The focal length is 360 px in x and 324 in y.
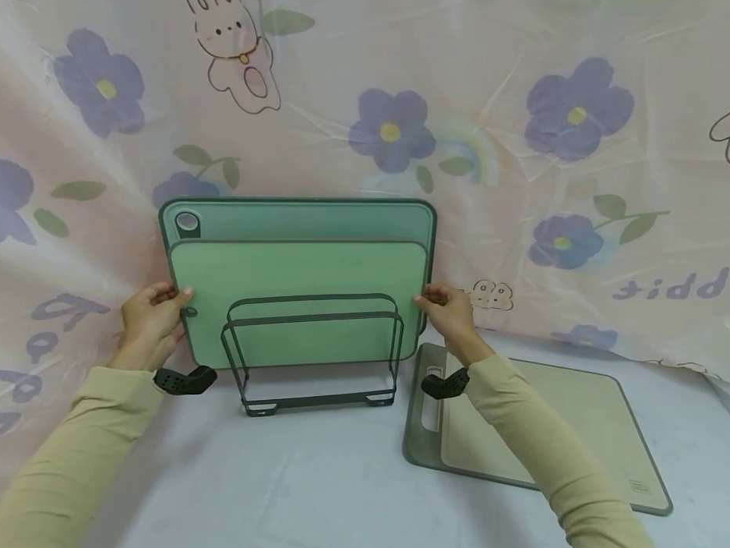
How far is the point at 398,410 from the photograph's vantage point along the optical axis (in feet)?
1.915

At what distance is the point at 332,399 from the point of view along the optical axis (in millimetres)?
586

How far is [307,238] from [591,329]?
1.740ft

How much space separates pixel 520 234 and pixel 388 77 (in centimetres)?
30.0

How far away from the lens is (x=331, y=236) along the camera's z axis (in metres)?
0.562

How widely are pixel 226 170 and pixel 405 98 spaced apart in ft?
1.017

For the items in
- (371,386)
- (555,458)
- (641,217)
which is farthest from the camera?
(371,386)

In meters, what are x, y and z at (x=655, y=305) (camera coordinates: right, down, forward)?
(0.477, 0.057, 0.571)

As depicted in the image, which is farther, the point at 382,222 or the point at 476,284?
the point at 476,284

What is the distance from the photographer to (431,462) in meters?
0.511

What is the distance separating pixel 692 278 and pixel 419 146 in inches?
18.28

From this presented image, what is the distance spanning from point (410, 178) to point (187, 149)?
342 mm

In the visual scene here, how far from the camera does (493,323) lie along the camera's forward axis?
723 millimetres

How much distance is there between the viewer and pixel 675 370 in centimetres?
66.4

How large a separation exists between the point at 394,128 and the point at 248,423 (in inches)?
20.41

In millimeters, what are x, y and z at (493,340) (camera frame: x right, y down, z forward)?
(264, 152, 734)

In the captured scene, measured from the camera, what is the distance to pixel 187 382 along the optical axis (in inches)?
16.09

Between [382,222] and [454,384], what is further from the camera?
[382,222]

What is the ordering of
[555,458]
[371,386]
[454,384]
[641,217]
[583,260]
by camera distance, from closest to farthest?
[555,458] < [454,384] < [641,217] < [583,260] < [371,386]

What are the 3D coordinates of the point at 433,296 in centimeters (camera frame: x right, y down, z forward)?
(10.6, 3.8, 55.9)

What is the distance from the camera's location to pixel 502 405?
0.377 metres

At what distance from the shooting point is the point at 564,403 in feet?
1.914

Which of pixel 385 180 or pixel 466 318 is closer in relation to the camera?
pixel 466 318
